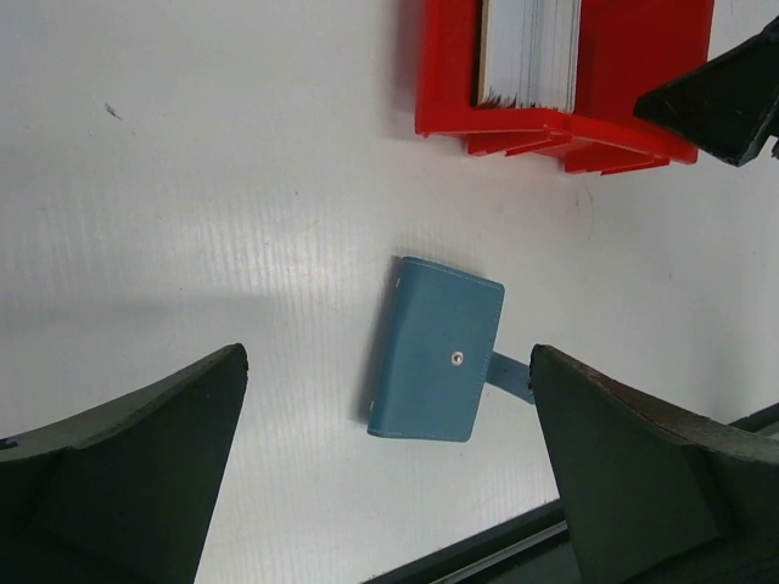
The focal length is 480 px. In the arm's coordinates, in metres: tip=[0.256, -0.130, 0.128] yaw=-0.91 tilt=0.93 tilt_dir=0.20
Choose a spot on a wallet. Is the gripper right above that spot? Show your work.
Wallet: pixel (440, 361)
Spot straight below the gripper: (273, 319)
Gap right in the image ≈ 0.094 m
Gap up in the image ≈ -0.030 m
Image right, in the arm's axes = (cos(yaw), sin(yaw)) = (cos(-0.91), sin(-0.91)) = (0.614, -0.790)
Image up, in the arm's axes = (-sin(yaw), cos(yaw)) = (0.790, 0.614)
Move = gap right · image right + gap up · image up = 0.094 · (0.614, -0.790) + (-0.030) · (0.790, 0.614) = (0.034, -0.093) m
Goal = tip + move = (0.256, -0.130) + (0.034, -0.093) = (0.290, -0.223) m
Distance to move = √(0.034² + (-0.093)²) = 0.099 m
Lined up (within 0.02 m)? 0.099 ≥ 0.02, so no
